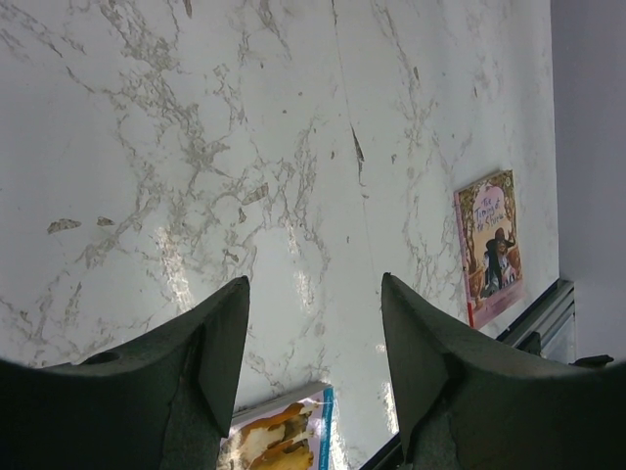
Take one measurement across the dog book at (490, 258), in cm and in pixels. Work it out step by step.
Physical span ≈ 19.7 cm
Opposite edges: (483, 179), (496, 315)
Span in the image = √((496 - 483)² + (315 - 179)²) = 137 px
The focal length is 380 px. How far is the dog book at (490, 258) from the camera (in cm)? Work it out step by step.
Depth = focal length · physical span / span in the image = 380 · 19.7 / 137 = 54.6 cm
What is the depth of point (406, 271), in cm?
42.1
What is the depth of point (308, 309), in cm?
33.4
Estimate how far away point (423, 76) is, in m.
0.418
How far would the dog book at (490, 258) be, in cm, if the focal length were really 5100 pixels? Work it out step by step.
Depth = focal length · physical span / span in the image = 5100 · 19.7 / 137 = 733.4 cm
